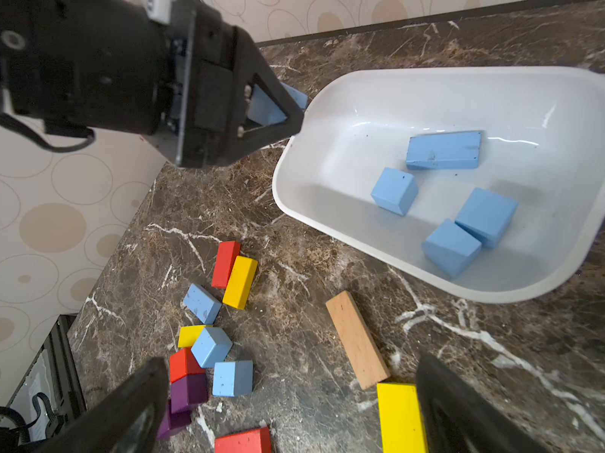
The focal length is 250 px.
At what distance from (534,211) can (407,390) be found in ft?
0.545

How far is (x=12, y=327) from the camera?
508 mm

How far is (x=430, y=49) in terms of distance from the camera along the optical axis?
319mm

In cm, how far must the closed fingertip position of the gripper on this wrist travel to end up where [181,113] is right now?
11.1

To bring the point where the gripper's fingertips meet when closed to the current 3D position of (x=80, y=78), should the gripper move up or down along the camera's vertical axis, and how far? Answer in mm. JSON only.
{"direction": "up", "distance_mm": 106}

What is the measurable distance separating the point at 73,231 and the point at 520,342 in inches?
29.65

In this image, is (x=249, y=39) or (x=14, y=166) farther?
(x=14, y=166)

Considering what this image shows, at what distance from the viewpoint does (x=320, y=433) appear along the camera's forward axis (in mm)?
231

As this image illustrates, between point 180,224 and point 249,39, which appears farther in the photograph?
point 180,224

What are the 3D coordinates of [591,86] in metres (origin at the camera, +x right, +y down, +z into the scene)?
(0.180, -0.082, 0.167)

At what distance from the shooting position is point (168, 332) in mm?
373

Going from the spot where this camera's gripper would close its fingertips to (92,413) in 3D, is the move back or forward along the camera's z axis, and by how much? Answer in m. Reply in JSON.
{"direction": "back", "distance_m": 0.031}

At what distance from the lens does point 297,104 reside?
0.598 feet

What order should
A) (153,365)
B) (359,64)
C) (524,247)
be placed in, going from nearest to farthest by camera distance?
(153,365), (524,247), (359,64)

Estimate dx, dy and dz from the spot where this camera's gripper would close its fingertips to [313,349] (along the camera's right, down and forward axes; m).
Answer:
(0.014, 0.067, 0.165)

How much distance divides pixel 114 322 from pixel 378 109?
1.784 feet

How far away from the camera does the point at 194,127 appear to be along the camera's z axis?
0.116 meters

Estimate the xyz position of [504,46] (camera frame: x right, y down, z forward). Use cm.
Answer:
(21.1, -17.7, 27.5)

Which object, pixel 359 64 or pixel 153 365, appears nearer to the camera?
pixel 153 365

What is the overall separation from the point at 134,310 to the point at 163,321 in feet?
0.296

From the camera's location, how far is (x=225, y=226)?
1.283 ft

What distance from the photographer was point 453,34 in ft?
1.022

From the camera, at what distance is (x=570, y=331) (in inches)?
7.16

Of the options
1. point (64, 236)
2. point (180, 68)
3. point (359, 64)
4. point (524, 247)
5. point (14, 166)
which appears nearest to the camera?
point (180, 68)

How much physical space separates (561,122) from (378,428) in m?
0.259

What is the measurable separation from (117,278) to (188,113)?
1.717ft

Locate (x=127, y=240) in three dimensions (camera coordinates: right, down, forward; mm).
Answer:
(-379, 28, 532)
